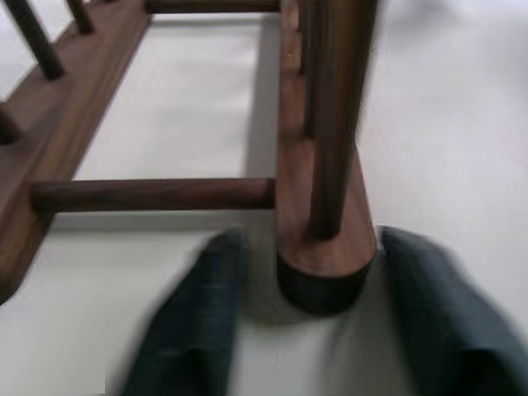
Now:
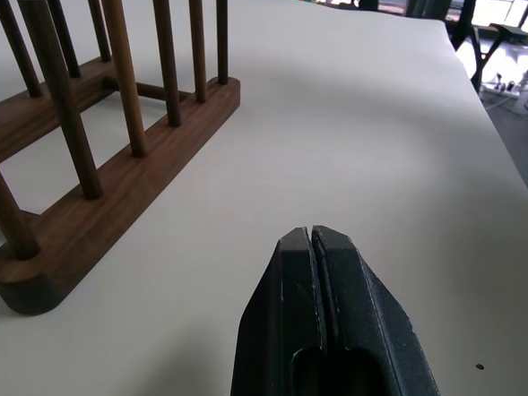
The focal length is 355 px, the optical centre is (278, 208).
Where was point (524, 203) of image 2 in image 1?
out of view
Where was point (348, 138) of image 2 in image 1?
[398, 9]
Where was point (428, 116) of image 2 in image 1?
out of view
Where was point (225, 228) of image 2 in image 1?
hidden
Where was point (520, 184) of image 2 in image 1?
out of view
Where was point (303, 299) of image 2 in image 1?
on the gripper
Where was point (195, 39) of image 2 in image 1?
out of view
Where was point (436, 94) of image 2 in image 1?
out of view
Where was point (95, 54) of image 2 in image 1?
out of view
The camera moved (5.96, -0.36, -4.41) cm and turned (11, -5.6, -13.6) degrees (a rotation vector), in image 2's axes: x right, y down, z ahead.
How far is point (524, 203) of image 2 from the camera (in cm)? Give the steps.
Match in image 1: out of view, so can't triangulate
Depth ≈ 21.3 cm
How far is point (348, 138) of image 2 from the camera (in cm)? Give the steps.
Match in image 1: (398, 9)
Lens distortion: small
Without the rotation = (398, 9) rotated by (-11, 5.6, 13.6) degrees = (462, 119)
Shift in x = 462 - 348 = 114 px
Pixels from centre = 462 - 278 = 184 px
Depth = (focal length × move right - pixels from centre × move ahead) / shift = (355 × 5.96 - 184 × (-4.41)) / 114 = (2115.8 - (-811.44)) / 114 = 2927.24 / 114 = 25.7 cm
